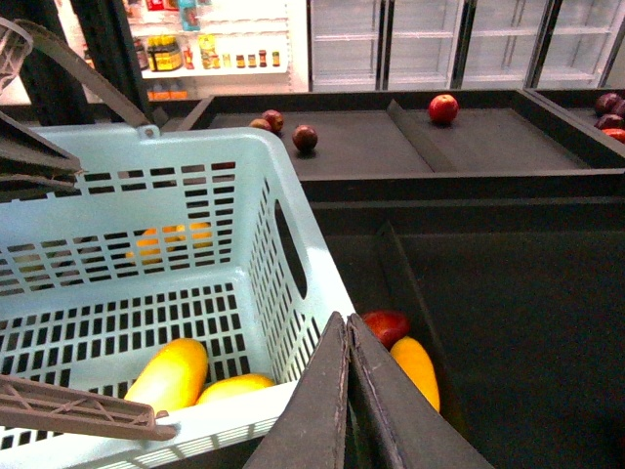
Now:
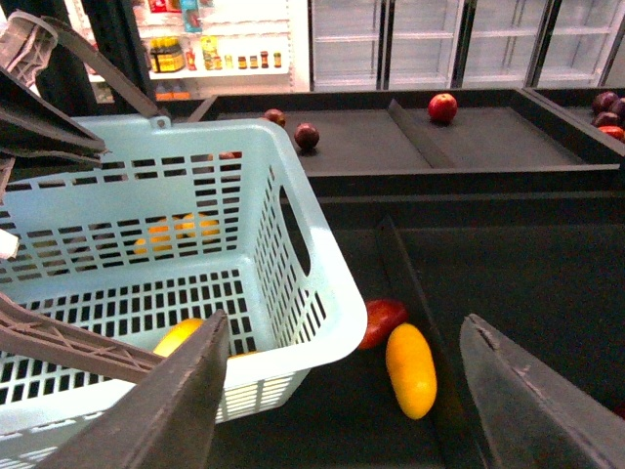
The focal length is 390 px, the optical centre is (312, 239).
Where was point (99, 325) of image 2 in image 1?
[84, 344]
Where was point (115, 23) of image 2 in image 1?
[106, 23]
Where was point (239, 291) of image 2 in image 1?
[233, 306]
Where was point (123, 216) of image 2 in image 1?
[110, 229]
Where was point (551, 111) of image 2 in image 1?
[553, 113]
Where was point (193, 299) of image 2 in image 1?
[185, 315]
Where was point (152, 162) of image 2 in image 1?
[140, 173]
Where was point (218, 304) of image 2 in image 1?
[210, 320]
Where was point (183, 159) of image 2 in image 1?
[173, 170]
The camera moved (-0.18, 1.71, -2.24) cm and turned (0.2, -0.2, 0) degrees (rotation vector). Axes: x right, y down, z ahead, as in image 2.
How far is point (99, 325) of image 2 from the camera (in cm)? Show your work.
In image 1: (84, 344)
Lens distortion: small
Without the rotation = (84, 344) rotated by (-0.2, 0.2, 0) degrees = (86, 345)
Disparity in y = 345 − 325 = 20 px
Pixels from centre = 345 − 239 = 106 px
Depth = (focal length × move down − pixels from centre × move ahead) ÷ disparity = (390 × 1.71 − 106 × (-2.24)) ÷ 20 = (666.9 − (-237.44)) ÷ 20 = 904.34 ÷ 20 = 45.2 cm
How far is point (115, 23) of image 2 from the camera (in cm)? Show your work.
In image 1: (106, 23)
Lens distortion: small
Without the rotation = (106, 23) rotated by (-0.2, 0.2, 0) degrees = (108, 25)
Disparity in x = 108 − 115 = -7 px, too small to triangulate
Estimated depth ≈ 74.0 cm
